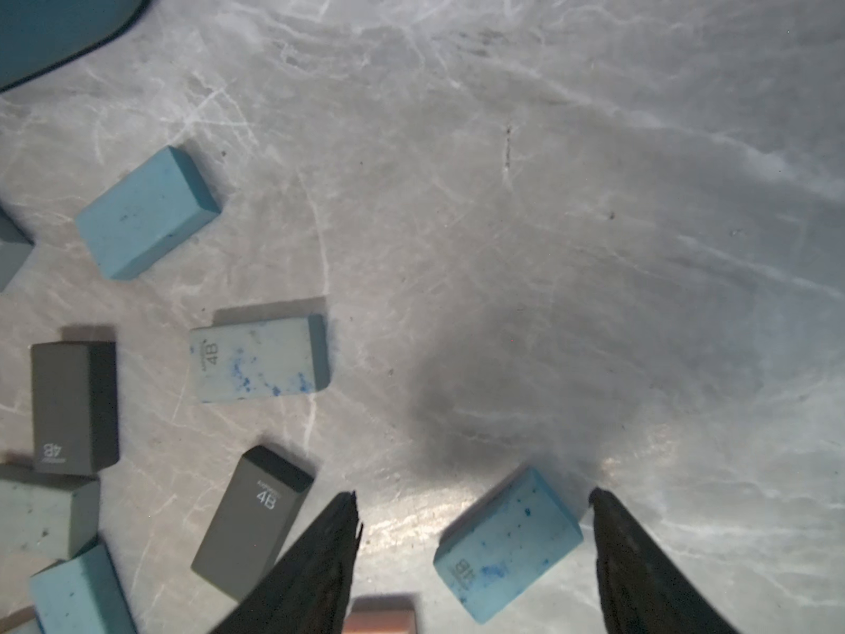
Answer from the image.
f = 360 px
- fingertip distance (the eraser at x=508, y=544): 1 in.
